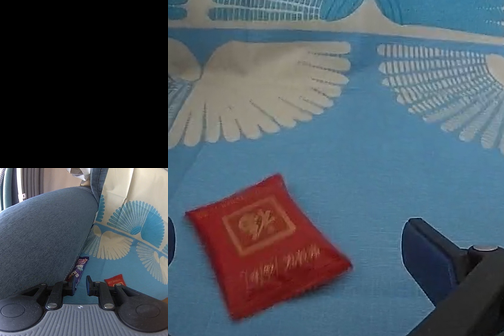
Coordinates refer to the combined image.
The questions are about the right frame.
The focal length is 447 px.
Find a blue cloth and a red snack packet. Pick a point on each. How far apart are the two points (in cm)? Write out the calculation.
Blue cloth: pixel (353, 172), depth ≈ 26.6 cm
Red snack packet: pixel (269, 244), depth ≈ 19.4 cm
Offset across the image ≈ 5.3 cm
Depth offset = 26.6 − 19.4 = 7.2 cm
Straight-line distance = √(offset across the image² + depth offset²) = √(5.3² + 7.2²) = 8.9 cm
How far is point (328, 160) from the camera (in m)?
0.280
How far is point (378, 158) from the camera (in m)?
0.280
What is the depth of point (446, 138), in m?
0.296
